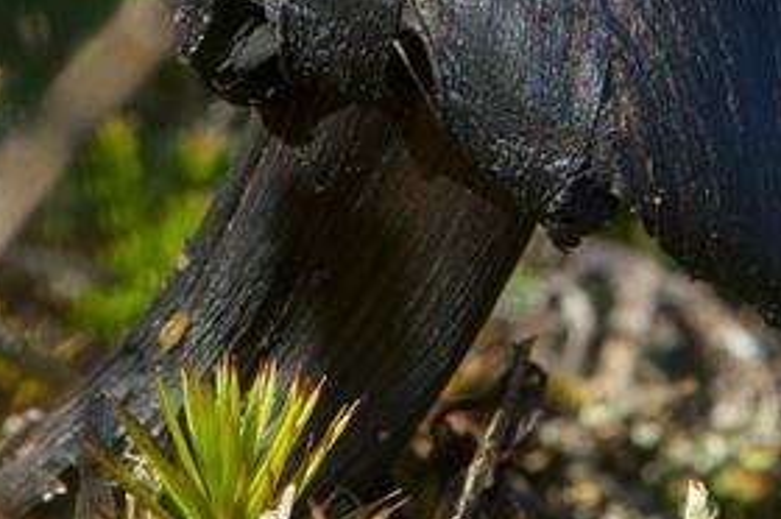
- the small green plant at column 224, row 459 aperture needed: 12 mm
